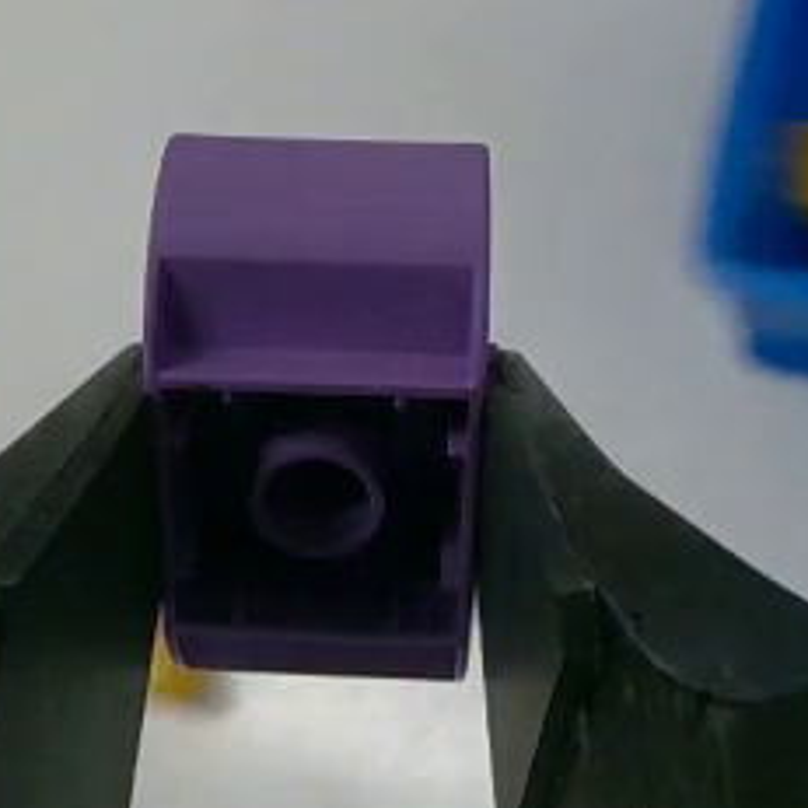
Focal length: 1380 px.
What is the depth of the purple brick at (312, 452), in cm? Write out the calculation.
Physical span ≈ 5.5 cm
Opposite edges: (305, 670), (322, 142)
Span in pixels = √((322 − 305)² + (670 − 142)²) = 528 px
Depth = focal length × physical span / span in pixels = 1380 × 5.5 / 528 = 14.4 cm
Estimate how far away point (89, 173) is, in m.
0.61
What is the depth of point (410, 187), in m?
0.13
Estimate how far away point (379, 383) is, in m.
0.13
